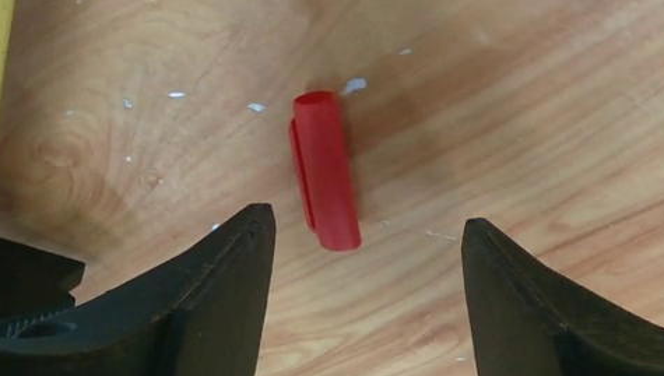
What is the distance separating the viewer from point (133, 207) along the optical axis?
177 millimetres

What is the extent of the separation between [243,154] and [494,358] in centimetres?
8.6

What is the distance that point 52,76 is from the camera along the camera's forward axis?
0.16 meters

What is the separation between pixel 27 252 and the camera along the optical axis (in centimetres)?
17.6

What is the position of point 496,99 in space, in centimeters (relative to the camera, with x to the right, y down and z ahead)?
(4.1, -2.2, 14.7)

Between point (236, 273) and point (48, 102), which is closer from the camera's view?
point (236, 273)

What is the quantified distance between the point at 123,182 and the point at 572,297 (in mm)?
126

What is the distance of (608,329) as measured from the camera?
0.08 m

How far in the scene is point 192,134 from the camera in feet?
0.54

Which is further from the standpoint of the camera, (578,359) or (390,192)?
(390,192)

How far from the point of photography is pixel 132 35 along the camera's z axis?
15.2 centimetres

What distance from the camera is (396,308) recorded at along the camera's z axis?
0.18 meters

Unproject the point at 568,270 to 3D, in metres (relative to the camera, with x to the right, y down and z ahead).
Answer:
(0.067, 0.023, 0.168)

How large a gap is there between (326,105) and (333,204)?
2.7 cm

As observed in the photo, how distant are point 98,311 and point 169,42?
85 mm

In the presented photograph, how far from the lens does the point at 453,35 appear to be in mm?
141

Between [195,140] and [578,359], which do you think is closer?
[578,359]

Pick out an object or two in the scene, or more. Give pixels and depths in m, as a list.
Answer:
- cap [325, 169]: 0.155 m
